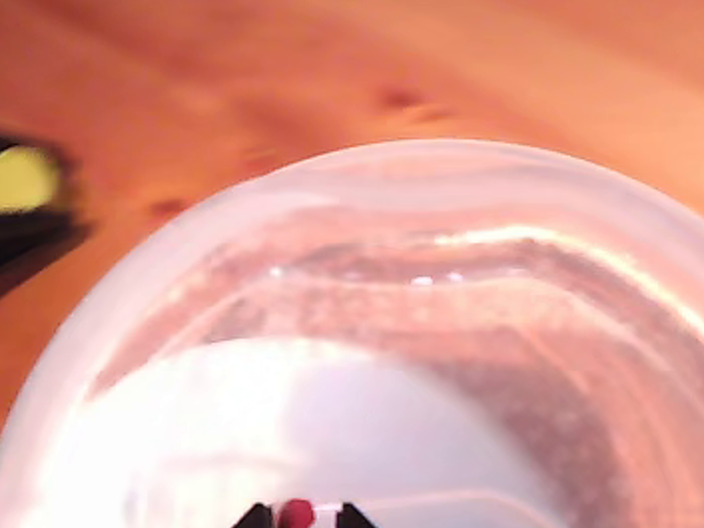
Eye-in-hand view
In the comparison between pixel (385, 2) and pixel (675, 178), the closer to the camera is pixel (675, 178).
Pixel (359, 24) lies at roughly 0.357 metres from the camera.
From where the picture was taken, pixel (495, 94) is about 0.331 metres away.
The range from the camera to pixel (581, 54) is 0.330 metres.
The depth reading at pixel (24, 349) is 0.335 metres.
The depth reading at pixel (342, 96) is 0.347 metres.
